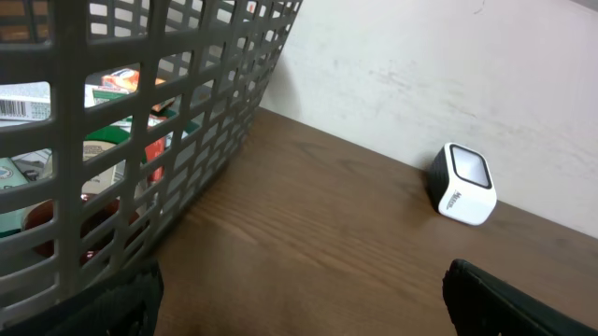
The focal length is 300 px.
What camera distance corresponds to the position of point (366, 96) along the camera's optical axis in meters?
0.577

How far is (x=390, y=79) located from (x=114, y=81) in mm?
438

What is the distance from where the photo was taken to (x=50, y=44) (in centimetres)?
8.4

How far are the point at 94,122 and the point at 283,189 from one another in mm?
307

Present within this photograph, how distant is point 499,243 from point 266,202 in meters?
0.392

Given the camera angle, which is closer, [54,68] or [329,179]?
[54,68]

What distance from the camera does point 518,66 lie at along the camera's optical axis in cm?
51.3

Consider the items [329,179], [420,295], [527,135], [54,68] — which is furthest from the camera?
[527,135]

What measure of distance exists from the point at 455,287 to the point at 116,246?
18.0cm

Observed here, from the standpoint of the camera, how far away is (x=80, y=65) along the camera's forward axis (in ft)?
0.314

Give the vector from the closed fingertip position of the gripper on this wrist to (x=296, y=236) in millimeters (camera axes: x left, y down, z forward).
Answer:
(4, 44, 252)

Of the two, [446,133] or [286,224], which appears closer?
[286,224]

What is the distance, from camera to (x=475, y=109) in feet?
1.833

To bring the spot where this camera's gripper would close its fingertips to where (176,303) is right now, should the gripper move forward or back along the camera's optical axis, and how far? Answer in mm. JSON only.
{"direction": "forward", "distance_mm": 144}

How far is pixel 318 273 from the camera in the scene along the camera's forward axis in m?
0.314

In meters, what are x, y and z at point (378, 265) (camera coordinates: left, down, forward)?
(-0.091, 0.113, 0.353)

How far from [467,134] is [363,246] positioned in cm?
36.2

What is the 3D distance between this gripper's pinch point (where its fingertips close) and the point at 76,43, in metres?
0.098

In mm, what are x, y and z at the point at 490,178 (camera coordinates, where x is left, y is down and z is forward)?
(-319, 17, 508)

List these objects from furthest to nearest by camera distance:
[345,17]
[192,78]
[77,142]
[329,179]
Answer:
[345,17] → [329,179] → [192,78] → [77,142]

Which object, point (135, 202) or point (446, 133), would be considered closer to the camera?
point (135, 202)

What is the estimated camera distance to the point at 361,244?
1.227 ft

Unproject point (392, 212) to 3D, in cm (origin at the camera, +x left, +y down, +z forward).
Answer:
(-13.8, 6.6, 45.7)

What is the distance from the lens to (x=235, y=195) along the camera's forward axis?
1.206 feet

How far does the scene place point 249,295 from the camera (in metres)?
0.267

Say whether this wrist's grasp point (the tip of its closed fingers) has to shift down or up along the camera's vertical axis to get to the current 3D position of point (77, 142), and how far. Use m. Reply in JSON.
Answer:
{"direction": "up", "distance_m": 0.043}

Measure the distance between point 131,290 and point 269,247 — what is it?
0.243 metres
